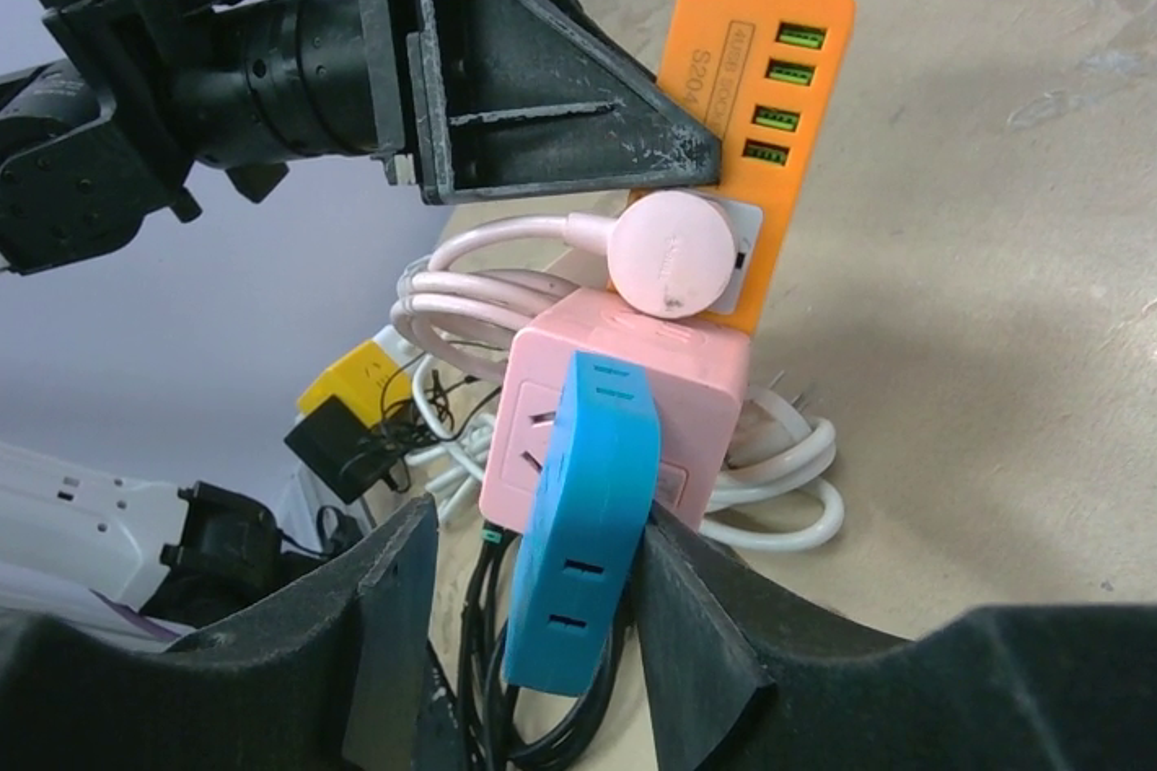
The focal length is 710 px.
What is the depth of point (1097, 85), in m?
0.246
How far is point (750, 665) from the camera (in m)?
0.066
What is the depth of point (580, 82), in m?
0.203
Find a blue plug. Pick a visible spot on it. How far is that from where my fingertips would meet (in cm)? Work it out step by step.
Where the fingertips would meet: pixel (531, 516), depth ≈ 14.8 cm
Blue plug: pixel (592, 502), depth ≈ 12.7 cm
Forward = object depth − fingertip depth = 12.7 − 14.8 = -2.1 cm
Right of the fingertips ≈ 1.1 cm
Down from the fingertips ≈ -0.6 cm
Straight-line distance = √(forward² + right² + down²) = √((-2.1)² + 1.1² + (-0.6)²) = 2.4 cm
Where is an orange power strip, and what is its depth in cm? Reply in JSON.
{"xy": [755, 38], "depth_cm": 19.1}
